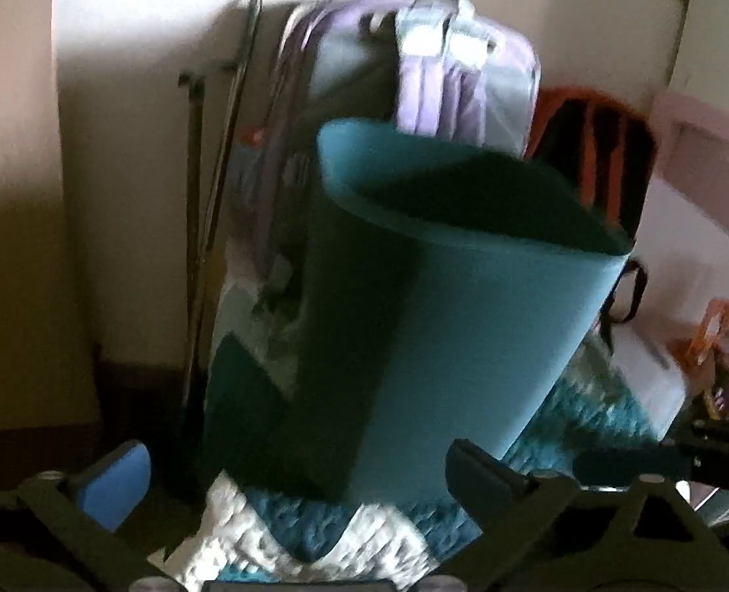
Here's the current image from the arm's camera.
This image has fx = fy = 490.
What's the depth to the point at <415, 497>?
426 millimetres

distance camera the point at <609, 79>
700 millimetres

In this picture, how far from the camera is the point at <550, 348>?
322 millimetres

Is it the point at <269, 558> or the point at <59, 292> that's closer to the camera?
the point at <269, 558>

